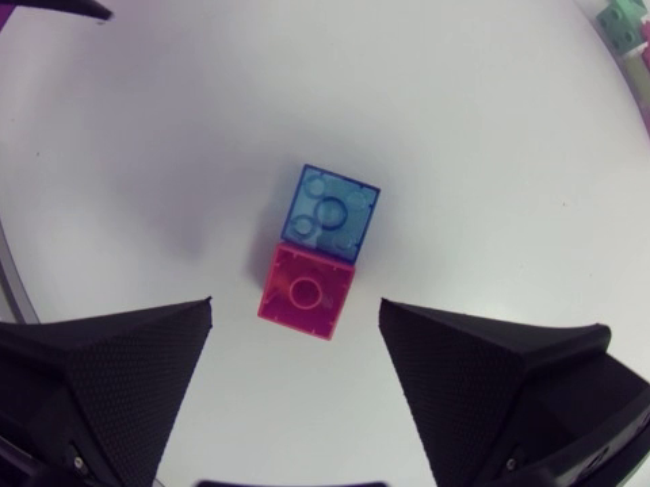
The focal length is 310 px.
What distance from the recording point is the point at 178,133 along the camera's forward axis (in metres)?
0.138

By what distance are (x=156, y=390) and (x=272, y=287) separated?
0.208ft

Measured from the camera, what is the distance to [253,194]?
0.453 ft

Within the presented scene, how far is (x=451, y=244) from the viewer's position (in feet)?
0.438

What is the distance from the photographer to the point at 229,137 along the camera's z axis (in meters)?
0.136

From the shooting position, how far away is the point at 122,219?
0.146 metres

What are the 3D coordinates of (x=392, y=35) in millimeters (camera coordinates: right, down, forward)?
(35, -100, 123)

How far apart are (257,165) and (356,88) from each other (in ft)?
0.192

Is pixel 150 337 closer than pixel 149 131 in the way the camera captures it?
Yes

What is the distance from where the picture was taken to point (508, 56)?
0.118m

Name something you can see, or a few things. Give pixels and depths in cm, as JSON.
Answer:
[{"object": "red brick", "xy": [305, 287], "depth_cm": 11.8}]

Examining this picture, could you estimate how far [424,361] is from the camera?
78 millimetres

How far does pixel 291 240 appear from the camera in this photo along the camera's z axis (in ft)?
0.396

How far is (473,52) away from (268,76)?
10.5 cm

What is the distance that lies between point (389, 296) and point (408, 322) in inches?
1.96

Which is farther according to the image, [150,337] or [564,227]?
[564,227]

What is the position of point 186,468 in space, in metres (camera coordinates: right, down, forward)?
(-0.098, 0.171, 0.167)

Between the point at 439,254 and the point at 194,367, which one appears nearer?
the point at 194,367
